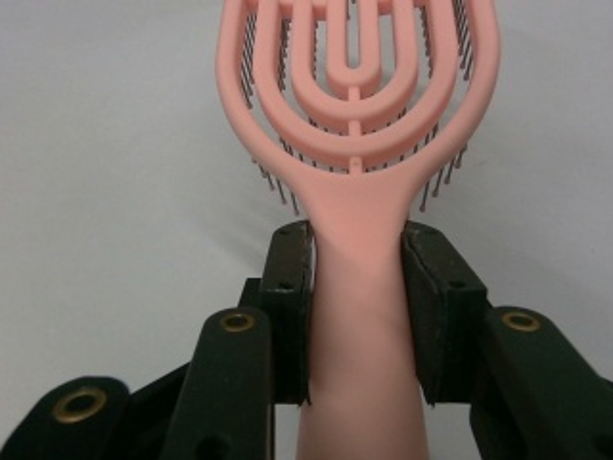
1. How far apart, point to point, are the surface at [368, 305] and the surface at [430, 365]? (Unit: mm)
About 15 millimeters, straight-line.
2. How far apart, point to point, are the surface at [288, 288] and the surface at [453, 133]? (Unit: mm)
About 52 millimeters, straight-line.
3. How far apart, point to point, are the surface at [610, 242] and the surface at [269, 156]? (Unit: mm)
About 132 millimeters, straight-line.
